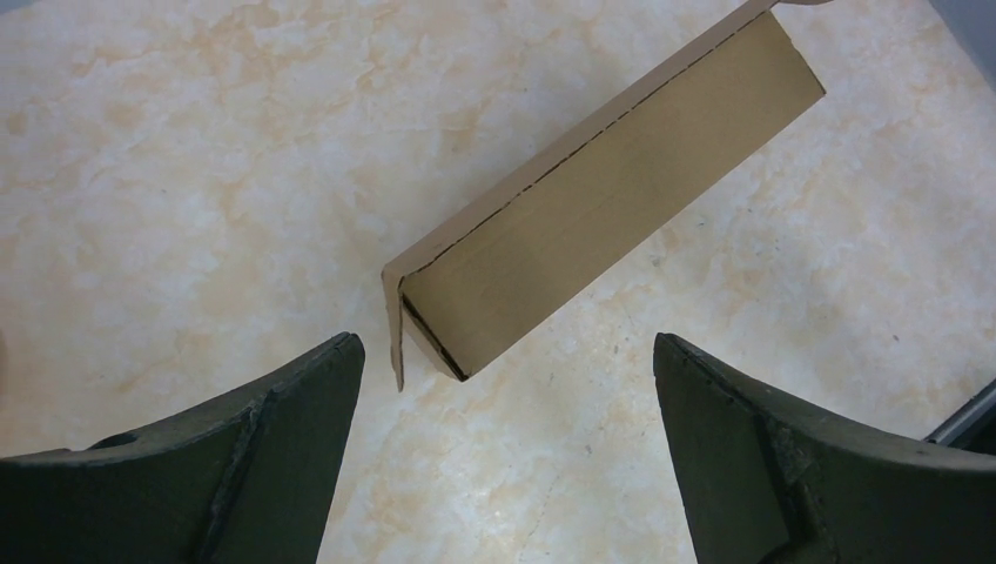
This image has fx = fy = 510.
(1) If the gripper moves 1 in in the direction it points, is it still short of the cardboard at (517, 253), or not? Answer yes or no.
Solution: Yes.
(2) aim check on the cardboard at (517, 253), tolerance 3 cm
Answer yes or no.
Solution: No.
